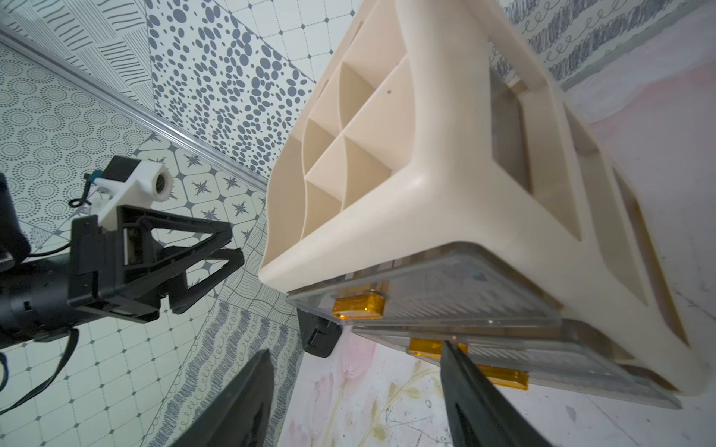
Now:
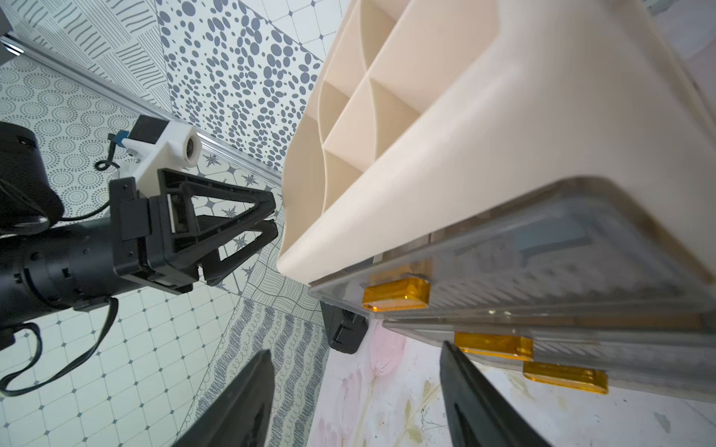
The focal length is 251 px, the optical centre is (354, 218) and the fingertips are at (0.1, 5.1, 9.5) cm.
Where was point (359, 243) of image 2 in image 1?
[329, 266]
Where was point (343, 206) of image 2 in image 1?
[317, 241]
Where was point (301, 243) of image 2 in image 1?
[280, 260]
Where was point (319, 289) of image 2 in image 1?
[296, 298]
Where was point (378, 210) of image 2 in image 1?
[342, 248]
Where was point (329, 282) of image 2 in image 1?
[305, 292]
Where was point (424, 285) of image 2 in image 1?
[380, 301]
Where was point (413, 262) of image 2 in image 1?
[373, 282]
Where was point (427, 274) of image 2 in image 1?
[383, 292]
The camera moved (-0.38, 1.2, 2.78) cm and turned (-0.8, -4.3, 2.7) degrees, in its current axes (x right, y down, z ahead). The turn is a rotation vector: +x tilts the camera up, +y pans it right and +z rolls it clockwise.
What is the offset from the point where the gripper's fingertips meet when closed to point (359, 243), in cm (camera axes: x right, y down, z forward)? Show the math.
Same point in image 1: (329, 266)
Lens distortion: small, but non-square pixels can throw off triangulation
Estimated depth ~ 10.3 cm
Right of the camera = (x - centre x) * depth / focal length = (359 - 354) * 10.3 / 251 = 0.2 cm
Down from the camera = (y - centre y) * depth / focal length = (243 - 218) * 10.3 / 251 = 1.0 cm
Offset = (right, down, depth) - fingertips = (0.2, 1.0, 10.3) - (0.1, 5.1, 9.5) = (0.1, -4.1, 0.8) cm
Would the fingertips close on that exact spot? no
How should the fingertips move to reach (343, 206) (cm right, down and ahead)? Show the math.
Same point in image 1: (317, 241)
Lens distortion: small, but non-square pixels can throw off triangulation
Estimated depth ~ 9.2 cm
Right of the camera = (x - centre x) * depth / focal length = (343 - 354) * 9.2 / 251 = -0.4 cm
Down from the camera = (y - centre y) * depth / focal length = (206 - 218) * 9.2 / 251 = -0.4 cm
Offset = (right, down, depth) - fingertips = (-0.4, -0.4, 9.2) - (0.1, 5.1, 9.5) = (-0.5, -5.5, -0.3) cm
Would the fingertips close on that exact spot? no
